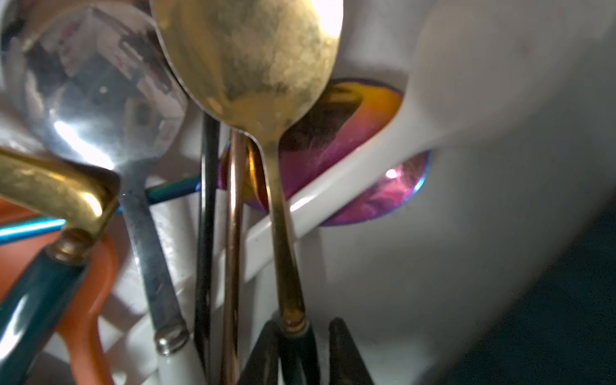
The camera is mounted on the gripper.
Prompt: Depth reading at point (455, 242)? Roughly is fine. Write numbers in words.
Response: ten centimetres

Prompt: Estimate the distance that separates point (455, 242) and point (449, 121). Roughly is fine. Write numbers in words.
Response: four centimetres

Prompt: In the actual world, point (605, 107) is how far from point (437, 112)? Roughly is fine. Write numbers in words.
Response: six centimetres

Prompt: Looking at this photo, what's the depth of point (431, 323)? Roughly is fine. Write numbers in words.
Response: eleven centimetres

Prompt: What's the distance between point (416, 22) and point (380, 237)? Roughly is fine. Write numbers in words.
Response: six centimetres

